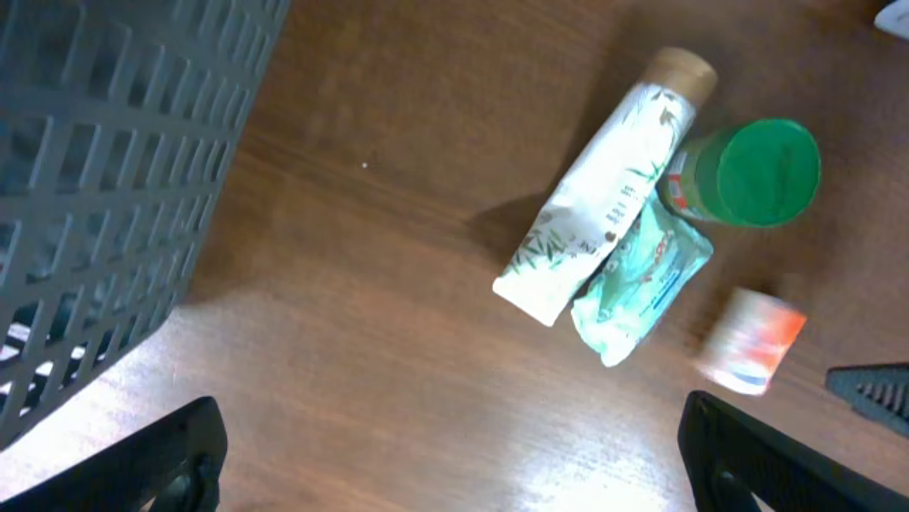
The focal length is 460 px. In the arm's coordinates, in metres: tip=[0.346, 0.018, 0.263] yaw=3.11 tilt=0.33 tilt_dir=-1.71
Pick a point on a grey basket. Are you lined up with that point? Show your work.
Grey basket: at (131, 76)
Where the gripper would land: (441, 256)
Error right in the image ≈ -0.121 m
Error up in the image ≈ 0.092 m
Image right, in the arm's axes = (cos(yaw), sin(yaw)) = (cos(3.11), sin(3.11)) = (-1.000, 0.032)
Image up, in the arm's axes = (-sin(yaw), cos(yaw)) = (-0.032, -1.000)
Move = error right * image right + error up * image up = -0.121 * (-1.000, 0.032) + 0.092 * (-0.032, -1.000) = (0.118, -0.096) m
New position = tip + move = (0.346, 0.018) + (0.118, -0.096) = (0.464, -0.078) m
Length of the move = sqrt(0.118^2 + (-0.096)^2) = 0.152 m
Lined up (within 0.02 m)? 0.152 >= 0.02, so no
